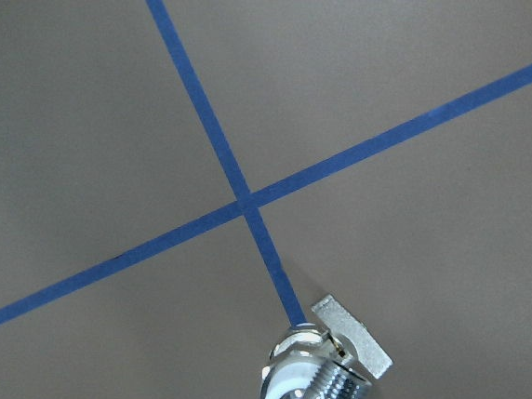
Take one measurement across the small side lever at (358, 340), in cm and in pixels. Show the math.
Real span ≈ 4.8 cm
Edge pixels: (319, 301), (386, 369)
Apparent span = √((386 − 319)² + (369 − 301)²) = 95 px
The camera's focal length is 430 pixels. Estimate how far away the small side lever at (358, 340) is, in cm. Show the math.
Distance from the camera = focal length × real span / apparent span = 430 × 4.8 / 95 = 21.7 cm
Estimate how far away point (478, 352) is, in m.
0.258
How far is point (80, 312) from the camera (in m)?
0.291
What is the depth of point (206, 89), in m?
0.279
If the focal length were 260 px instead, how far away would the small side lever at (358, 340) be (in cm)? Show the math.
Distance from the camera = focal length × real span / apparent span = 260 × 4.8 / 95 = 13.1 cm
